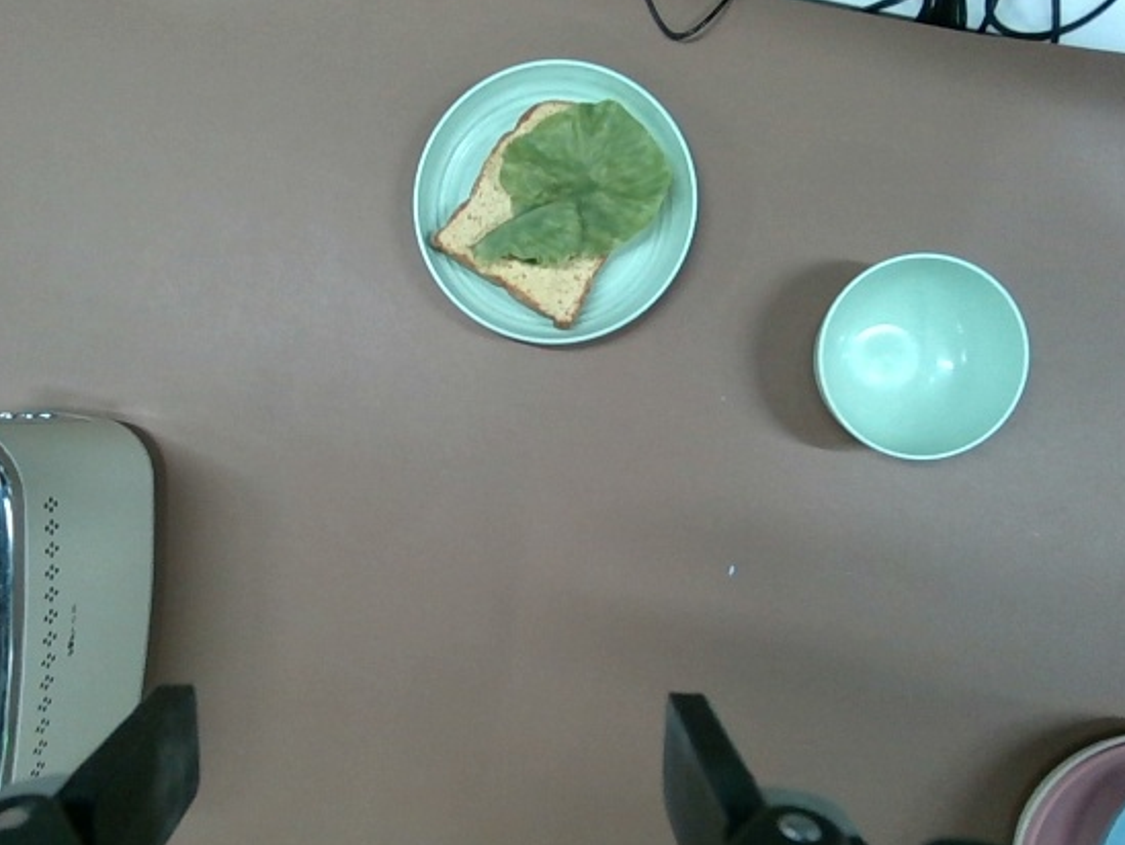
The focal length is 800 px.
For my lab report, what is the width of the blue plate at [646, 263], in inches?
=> It's about 7.8 inches across.
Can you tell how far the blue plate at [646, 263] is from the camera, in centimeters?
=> 56.2 centimeters from the camera.
